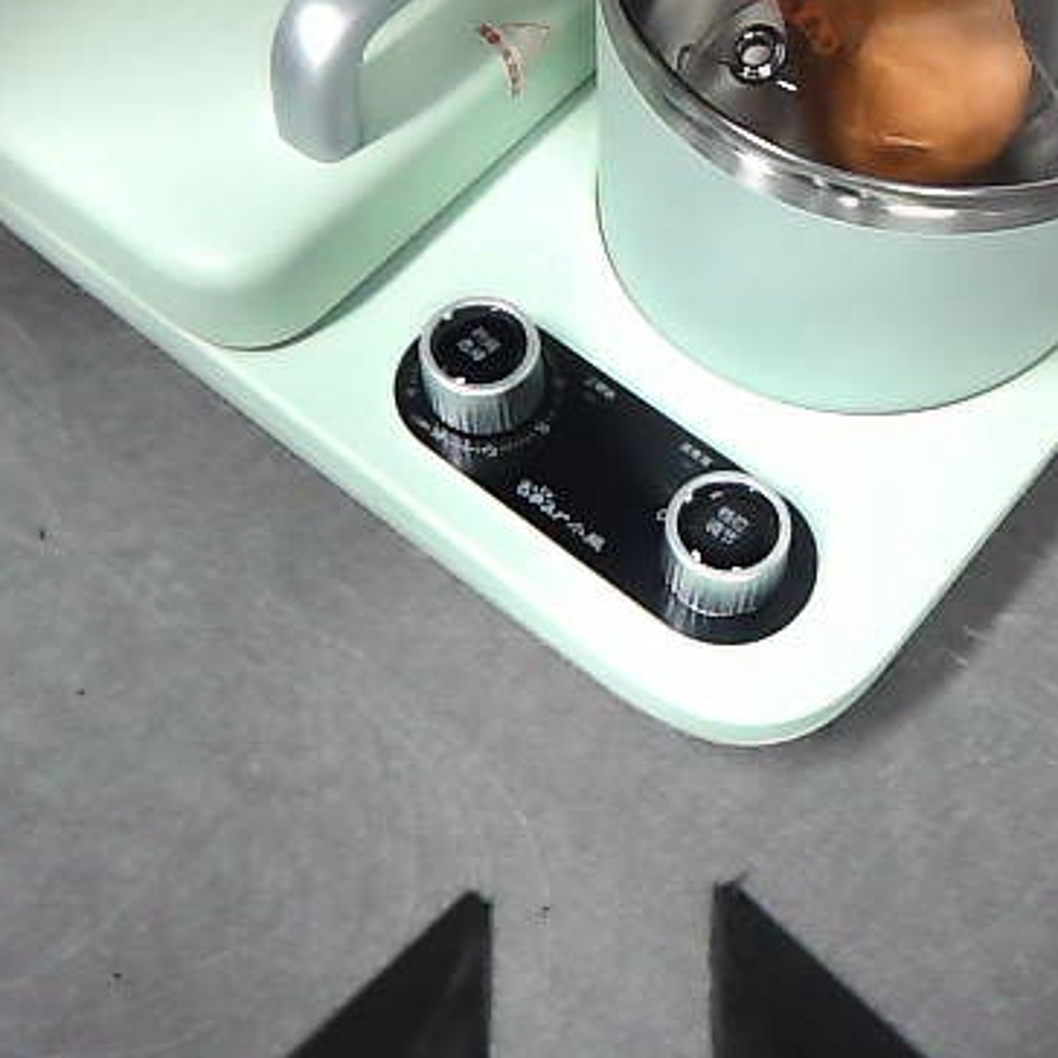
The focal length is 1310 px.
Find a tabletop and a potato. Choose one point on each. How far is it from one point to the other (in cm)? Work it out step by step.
Tabletop: pixel (18, 803), depth ≈ 38.0 cm
Potato: pixel (896, 65), depth ≈ 32.2 cm
Difference in the image plane ≈ 30.5 cm
Depth difference = 38.0 − 32.2 = 5.8 cm
Distance = √(difference in the image plane² + depth difference²) = √(30.5² + 5.8²) = 31.0 cm
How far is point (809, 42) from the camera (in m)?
0.341
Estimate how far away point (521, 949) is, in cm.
36.4
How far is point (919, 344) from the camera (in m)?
0.341
